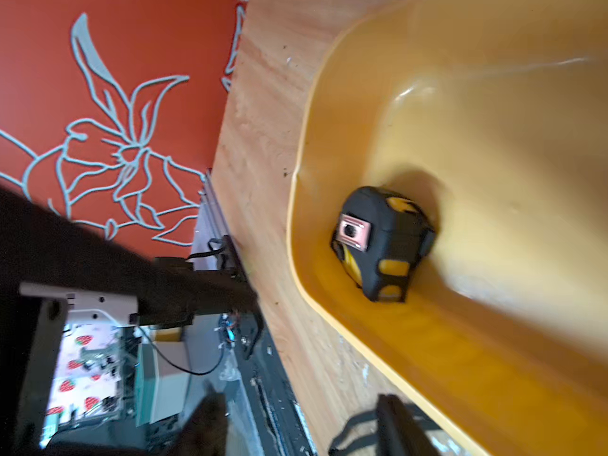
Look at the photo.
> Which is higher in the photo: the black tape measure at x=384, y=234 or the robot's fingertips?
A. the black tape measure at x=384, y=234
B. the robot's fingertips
A
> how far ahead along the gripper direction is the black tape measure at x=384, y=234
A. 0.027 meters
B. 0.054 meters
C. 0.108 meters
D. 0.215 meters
C
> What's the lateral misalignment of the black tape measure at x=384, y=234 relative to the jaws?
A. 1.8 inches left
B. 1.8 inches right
B
